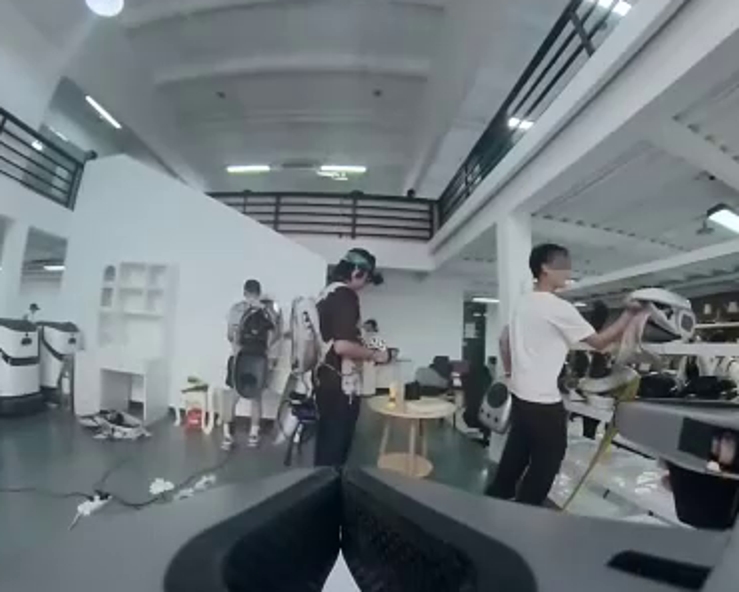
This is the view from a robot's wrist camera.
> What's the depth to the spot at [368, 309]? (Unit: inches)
about 271.6 in
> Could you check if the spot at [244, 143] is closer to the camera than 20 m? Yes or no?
yes
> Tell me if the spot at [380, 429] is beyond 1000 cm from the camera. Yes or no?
no
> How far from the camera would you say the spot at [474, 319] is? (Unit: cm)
about 864.5 cm
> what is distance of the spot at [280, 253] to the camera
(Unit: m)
about 4.125 m
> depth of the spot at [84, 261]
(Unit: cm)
about 350.4 cm
